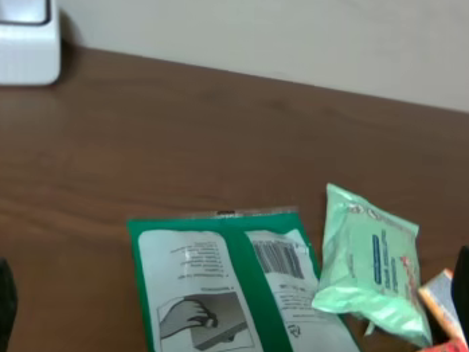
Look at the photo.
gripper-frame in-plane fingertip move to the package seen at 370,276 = right 3.7in, then down 5.1in
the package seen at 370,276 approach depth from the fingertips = 5.7in
